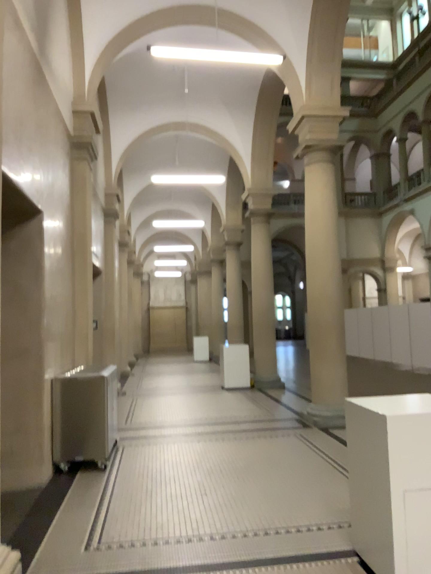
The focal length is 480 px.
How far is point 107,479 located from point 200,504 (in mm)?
1163

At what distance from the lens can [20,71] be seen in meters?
3.34

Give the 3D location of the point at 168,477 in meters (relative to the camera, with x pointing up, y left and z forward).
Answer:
(-1.89, 0.47, 4.72)

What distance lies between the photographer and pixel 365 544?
2889 mm

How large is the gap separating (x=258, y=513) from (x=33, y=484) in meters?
2.03

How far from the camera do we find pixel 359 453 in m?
2.94

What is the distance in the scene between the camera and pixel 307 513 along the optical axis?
12.3 feet

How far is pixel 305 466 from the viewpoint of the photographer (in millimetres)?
4910

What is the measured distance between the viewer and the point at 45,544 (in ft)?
11.0

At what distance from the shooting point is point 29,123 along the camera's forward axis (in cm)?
391

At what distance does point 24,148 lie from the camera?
3965 mm

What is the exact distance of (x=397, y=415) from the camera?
271cm

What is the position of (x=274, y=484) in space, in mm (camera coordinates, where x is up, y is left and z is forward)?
(-1830, -528, 4422)

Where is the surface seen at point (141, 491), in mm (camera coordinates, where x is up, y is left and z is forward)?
(-1881, 685, 4395)
